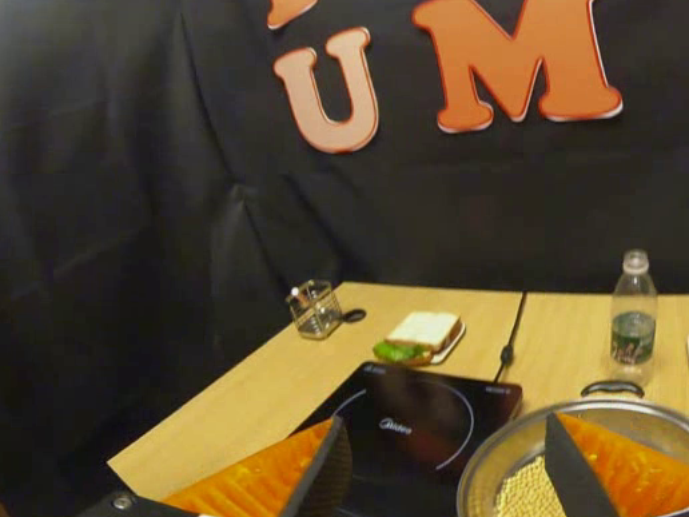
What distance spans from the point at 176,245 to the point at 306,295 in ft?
1.630

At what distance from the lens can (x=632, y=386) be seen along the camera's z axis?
1.500 ft

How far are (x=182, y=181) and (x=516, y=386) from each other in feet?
3.358

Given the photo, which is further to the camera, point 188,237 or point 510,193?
point 188,237

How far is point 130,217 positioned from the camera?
1070 mm

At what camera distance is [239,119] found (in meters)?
1.084

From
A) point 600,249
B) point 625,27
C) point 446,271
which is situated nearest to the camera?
point 625,27

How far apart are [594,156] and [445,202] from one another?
0.322 meters

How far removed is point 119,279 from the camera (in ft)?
3.395

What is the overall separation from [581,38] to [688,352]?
599 mm

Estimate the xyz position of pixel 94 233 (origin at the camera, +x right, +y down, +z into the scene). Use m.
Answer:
(-0.674, -0.063, 0.997)

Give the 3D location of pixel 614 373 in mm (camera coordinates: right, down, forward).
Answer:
(369, 193, 494)

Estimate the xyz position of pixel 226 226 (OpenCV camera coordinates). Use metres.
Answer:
(-0.344, -0.099, 1.199)

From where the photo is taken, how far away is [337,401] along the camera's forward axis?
1.935 feet

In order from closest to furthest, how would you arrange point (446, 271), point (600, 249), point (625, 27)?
point (625, 27) < point (600, 249) < point (446, 271)

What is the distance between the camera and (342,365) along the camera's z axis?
76.8cm

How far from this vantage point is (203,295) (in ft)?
3.980

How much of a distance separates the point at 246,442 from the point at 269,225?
74.3 centimetres

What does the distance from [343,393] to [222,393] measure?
0.288m

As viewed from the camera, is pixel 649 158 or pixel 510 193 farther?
pixel 510 193

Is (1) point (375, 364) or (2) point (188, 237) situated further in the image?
(2) point (188, 237)

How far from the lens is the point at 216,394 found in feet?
2.488

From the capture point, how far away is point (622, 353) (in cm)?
46.7
